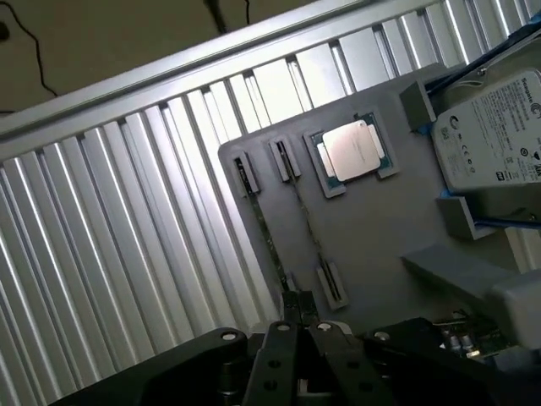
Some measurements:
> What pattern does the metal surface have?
Parallel raised ribs
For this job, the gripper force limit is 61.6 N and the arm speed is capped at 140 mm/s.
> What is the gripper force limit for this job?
61.6 N
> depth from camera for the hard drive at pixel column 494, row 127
Around 0.198 m
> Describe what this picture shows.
A gripper reaches over a grey fixture holding computer parts, set on a shiny metal surface.
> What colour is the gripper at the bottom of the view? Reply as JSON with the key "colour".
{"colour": "black"}
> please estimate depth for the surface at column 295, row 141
Around 0.283 m
